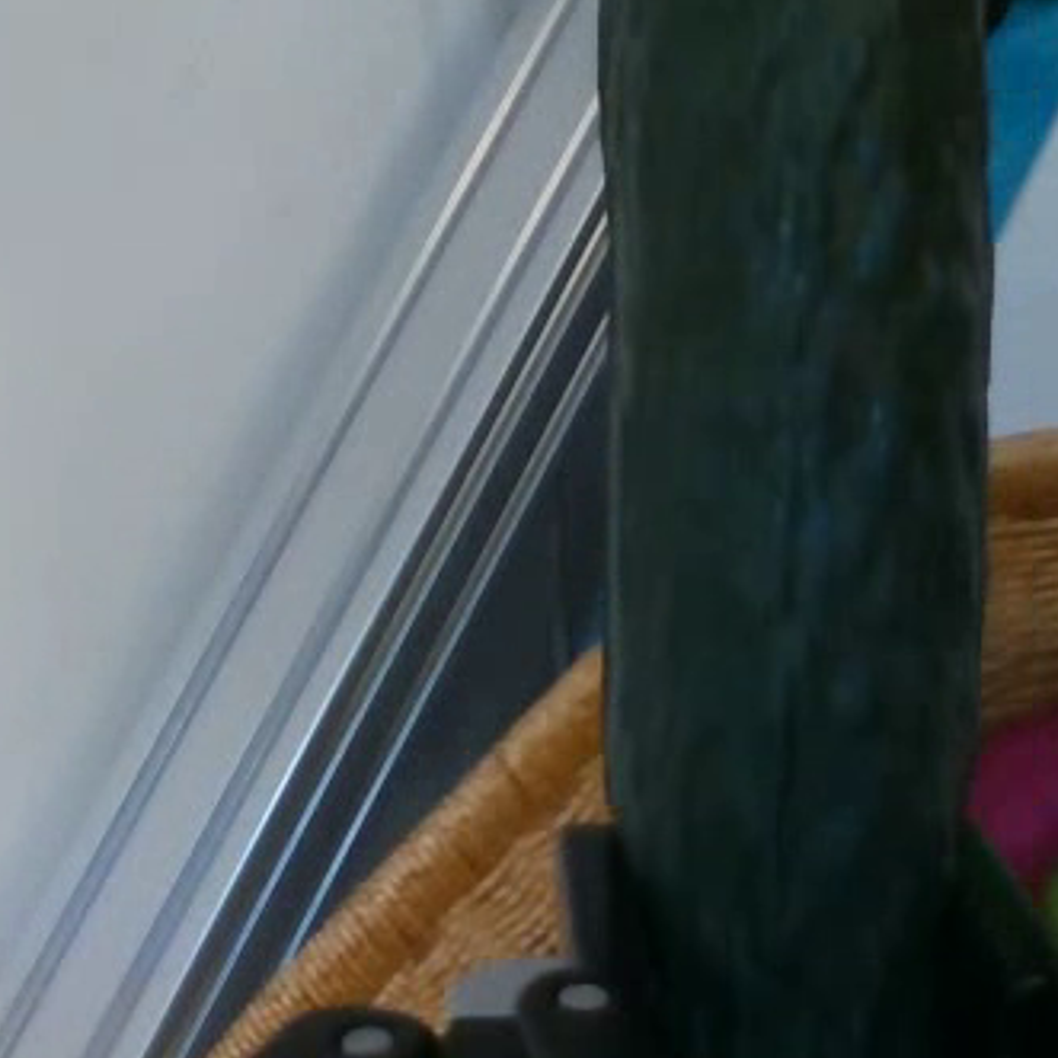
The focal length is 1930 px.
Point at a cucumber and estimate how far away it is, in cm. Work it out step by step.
Pixel: (791, 71)
Opposite edges: (610, 535), (981, 531)
Size in pixels = √((981 − 610)² + (535 − 531)²) = 371 px
Actual size ≈ 3.0 cm
Depth = focal length × actual size ÷ size in pixels = 1930 × 3.0 ÷ 371 = 15.6 cm
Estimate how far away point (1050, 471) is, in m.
0.39
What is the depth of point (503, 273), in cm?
60.7
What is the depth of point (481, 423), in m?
0.59
